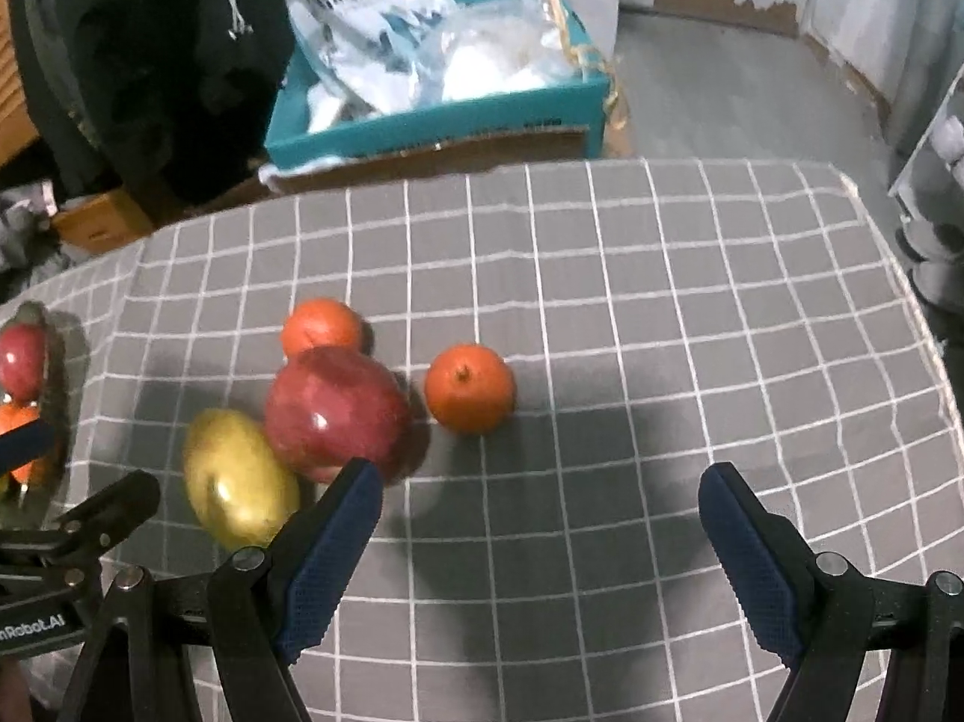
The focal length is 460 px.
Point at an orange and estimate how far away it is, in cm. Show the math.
Location: (468, 383)
Edge pixels: (424, 389), (514, 389)
Apparent size = 514 - 424 = 90 px
True size: about 4.4 cm
Distance from the camera = focal length * true size / apparent size = 460 * 4.4 / 90 = 22.5 cm
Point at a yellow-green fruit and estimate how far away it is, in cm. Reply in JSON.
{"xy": [240, 491], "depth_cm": 17.0}
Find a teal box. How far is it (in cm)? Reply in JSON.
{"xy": [572, 103], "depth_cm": 40.2}
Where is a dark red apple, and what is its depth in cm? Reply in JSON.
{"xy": [335, 406], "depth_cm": 17.6}
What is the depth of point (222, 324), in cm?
26.0
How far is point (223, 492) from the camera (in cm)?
16.6
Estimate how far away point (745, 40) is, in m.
1.17
